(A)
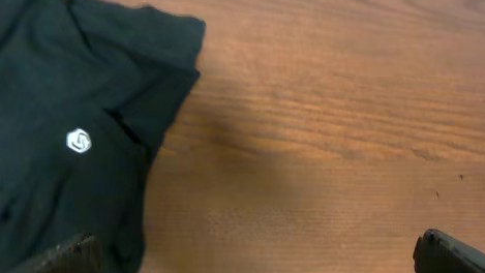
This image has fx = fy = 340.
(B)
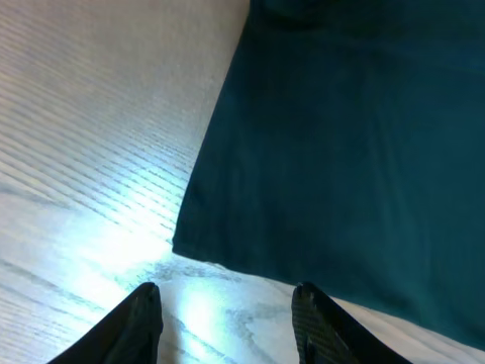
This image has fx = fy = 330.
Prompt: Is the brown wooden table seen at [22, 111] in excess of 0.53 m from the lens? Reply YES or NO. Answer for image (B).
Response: NO.

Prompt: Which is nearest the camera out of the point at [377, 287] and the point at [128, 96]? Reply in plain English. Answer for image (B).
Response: The point at [128, 96], it seems.

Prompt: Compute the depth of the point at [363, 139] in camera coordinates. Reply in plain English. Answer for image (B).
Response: Close to 0.244 m.

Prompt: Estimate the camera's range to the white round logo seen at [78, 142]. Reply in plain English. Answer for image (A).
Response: That's 0.273 m.

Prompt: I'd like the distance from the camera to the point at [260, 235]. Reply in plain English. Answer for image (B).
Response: Maybe 0.254 m.

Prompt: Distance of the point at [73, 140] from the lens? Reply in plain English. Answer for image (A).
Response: 0.274 m.

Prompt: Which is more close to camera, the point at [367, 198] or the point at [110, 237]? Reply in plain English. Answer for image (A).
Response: The point at [110, 237], by the look of it.

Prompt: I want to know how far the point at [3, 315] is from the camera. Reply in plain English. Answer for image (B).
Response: It's 0.255 m away.

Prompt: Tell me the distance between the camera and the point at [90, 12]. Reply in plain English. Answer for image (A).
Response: 0.368 m, roughly.

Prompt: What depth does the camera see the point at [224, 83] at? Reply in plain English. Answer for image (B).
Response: 0.227 m from the camera.

